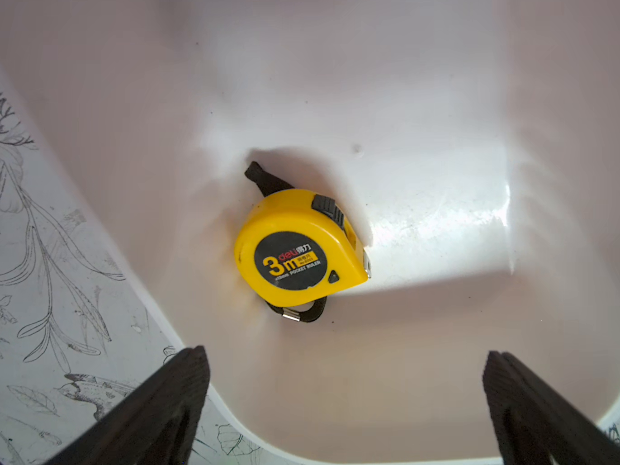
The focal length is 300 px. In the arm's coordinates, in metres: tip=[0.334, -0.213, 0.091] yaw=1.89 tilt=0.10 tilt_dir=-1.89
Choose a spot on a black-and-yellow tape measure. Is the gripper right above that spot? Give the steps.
Black-and-yellow tape measure: at (300, 252)
Spot straight below the gripper: (360, 262)
Error right in the image ~ -0.028 m
Error up in the image ~ 0.006 m
Image right, in the arm's axes = (cos(yaw), sin(yaw)) = (cos(1.89), sin(1.89)) = (-0.314, 0.949)
Image up, in the arm's axes = (-sin(yaw), cos(yaw)) = (-0.949, -0.314)
Move = error right * image right + error up * image up = -0.028 * (-0.314, 0.949) + 0.006 * (-0.949, -0.314) = (0.003, -0.028) m
New position = tip + move = (0.334, -0.213) + (0.003, -0.028) = (0.337, -0.241) m
Length of the move = sqrt(0.003**2 + (-0.028)**2) = 0.028 m
Lined up (within 0.02 m)? 0.028 >= 0.02, so no
